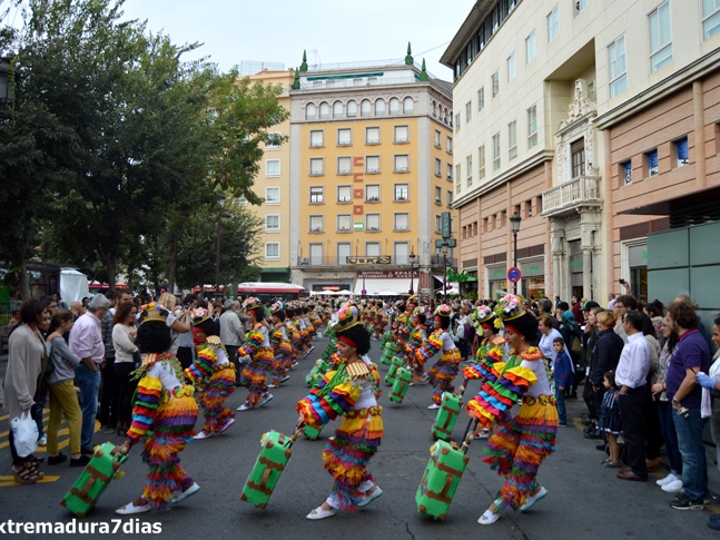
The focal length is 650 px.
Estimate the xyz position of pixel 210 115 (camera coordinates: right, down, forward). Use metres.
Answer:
(-6.94, -7.20, 30.28)

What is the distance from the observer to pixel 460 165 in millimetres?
40869

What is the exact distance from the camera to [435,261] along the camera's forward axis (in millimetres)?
59678

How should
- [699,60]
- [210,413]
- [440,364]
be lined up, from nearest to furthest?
[210,413] → [440,364] → [699,60]

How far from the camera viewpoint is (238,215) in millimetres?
43236

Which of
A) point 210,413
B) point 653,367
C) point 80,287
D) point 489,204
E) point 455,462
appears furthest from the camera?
point 489,204

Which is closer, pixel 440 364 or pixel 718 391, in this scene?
pixel 718 391

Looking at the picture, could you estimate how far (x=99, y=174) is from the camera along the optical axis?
18701mm

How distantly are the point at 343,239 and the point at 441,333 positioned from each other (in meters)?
49.0

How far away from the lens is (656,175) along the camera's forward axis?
1985 centimetres

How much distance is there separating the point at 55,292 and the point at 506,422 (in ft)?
78.7

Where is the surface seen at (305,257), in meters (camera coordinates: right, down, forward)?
(-5.11, -1.15, 60.97)

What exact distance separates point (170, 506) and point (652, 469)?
5.33m

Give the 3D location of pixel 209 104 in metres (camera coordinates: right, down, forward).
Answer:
(-6.94, -7.66, 30.07)

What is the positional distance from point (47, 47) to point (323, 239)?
44294 millimetres

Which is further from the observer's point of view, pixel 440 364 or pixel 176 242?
pixel 176 242

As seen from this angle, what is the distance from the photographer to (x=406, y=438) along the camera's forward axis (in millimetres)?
9090

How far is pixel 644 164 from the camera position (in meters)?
20.6

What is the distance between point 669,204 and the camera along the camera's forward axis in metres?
10.8

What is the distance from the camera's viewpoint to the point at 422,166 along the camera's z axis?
59.9m

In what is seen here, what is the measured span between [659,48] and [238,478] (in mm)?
18356

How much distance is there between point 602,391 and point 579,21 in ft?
66.4

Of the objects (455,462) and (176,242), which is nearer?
(455,462)
